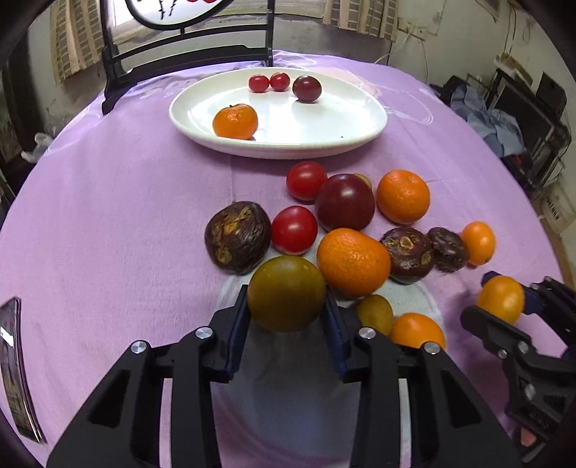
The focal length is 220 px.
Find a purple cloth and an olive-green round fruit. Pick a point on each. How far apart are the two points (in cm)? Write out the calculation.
Purple cloth: pixel (107, 215), depth ≈ 15.2 cm
Olive-green round fruit: pixel (286, 293), depth ≈ 9.4 cm
Gap in the image plane ≈ 16.5 cm
Depth gap = 15.2 − 9.4 = 5.8 cm
Distance = √(gap in the image plane² + depth gap²) = √(16.5² + 5.8²) = 17.5 cm
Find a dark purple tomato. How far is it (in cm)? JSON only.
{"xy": [345, 201], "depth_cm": 13.2}
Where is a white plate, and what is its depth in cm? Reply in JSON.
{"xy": [277, 145], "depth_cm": 15.2}
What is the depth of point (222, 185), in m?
0.17
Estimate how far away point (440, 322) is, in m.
0.12
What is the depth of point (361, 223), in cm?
13.7
